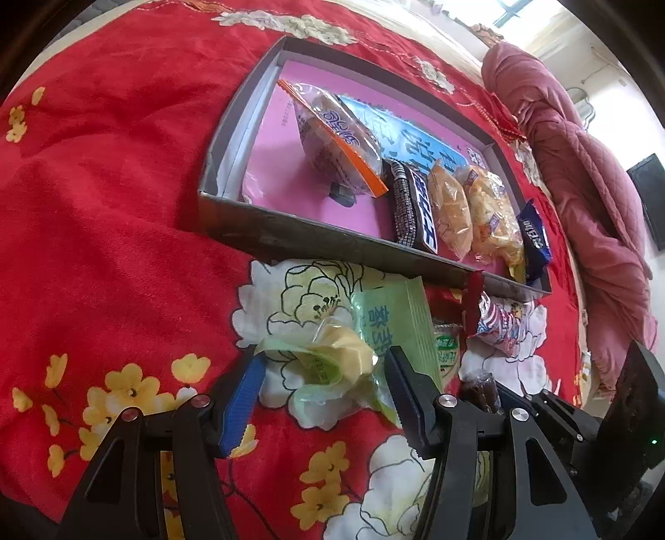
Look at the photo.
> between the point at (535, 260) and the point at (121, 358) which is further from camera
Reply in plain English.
Between the point at (121, 358) and the point at (535, 260), the one that lies farther from the camera is the point at (535, 260).
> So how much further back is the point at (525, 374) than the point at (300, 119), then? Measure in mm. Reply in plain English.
The distance from the camera to the point at (525, 374) exceeds that to the point at (300, 119) by 71 millimeters.
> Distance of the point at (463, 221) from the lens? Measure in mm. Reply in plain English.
The point at (463, 221) is at a depth of 151 millimeters.
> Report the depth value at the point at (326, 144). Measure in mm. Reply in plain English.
Seen from the camera, the point at (326, 144) lies at a depth of 106 millimeters.
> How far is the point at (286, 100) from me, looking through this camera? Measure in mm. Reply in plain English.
Seen from the camera, the point at (286, 100) lies at a depth of 160 millimeters.
